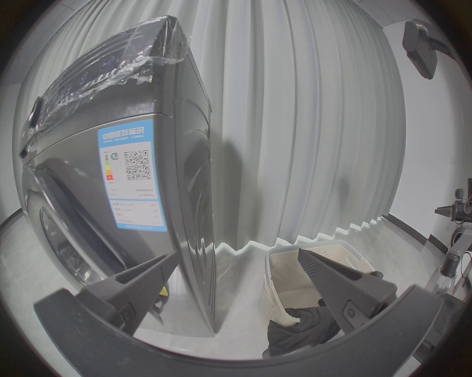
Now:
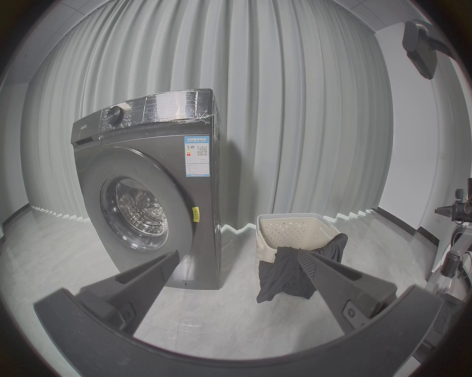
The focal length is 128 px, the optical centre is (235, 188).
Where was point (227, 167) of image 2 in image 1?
[222, 174]
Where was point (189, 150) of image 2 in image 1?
[110, 166]
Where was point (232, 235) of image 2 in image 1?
[231, 258]
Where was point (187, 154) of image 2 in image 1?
[107, 175]
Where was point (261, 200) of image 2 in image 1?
[266, 215]
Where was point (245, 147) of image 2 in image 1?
[246, 150]
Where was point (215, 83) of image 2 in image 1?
[207, 62]
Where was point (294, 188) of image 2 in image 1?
[307, 199]
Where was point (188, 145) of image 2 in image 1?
[106, 153]
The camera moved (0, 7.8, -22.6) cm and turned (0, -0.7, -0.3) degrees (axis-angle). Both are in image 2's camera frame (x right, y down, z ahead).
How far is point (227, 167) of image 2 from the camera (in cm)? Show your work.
In image 1: (222, 174)
Lens distortion: small
With the camera's turn undone = (222, 174) rotated by (0, 0.7, 0.3) degrees = (224, 174)
Shift in y = 174 − 167 = 7 px, too small to triangulate
Estimated depth ≈ 93.2 cm
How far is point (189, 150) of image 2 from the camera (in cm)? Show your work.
In image 1: (110, 166)
Lens distortion: too large to triangulate
Estimated depth ≈ 32.0 cm
